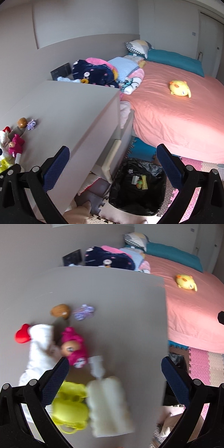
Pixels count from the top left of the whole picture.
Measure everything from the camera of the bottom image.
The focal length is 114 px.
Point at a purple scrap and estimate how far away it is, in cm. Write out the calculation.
Location: (84, 312)
Endpoints: (73, 316), (94, 307)
Size in the image = √((94 - 73)² + (316 - 307)²) = 23 px
Physical size ≈ 4.7 cm
Depth = focal length · physical size / size in the image = 114 · 4.7 / 23 = 23.3 cm
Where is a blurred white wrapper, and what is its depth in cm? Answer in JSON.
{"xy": [109, 406], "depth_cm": 11.1}
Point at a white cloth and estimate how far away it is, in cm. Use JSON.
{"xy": [40, 351], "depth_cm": 12.3}
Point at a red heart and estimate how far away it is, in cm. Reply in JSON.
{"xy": [22, 333], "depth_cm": 17.6}
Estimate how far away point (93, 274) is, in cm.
36.5
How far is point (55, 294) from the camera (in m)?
0.292
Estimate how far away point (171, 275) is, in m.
1.022
